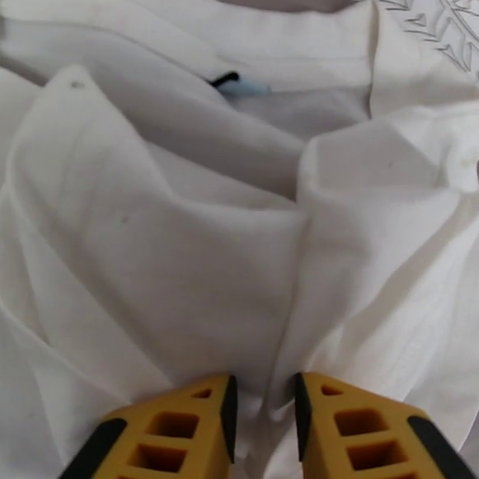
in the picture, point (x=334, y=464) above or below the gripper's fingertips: below
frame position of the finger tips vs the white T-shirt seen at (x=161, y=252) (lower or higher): lower
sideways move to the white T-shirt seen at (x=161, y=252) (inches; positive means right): -1
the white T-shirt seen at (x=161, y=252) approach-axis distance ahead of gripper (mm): 15
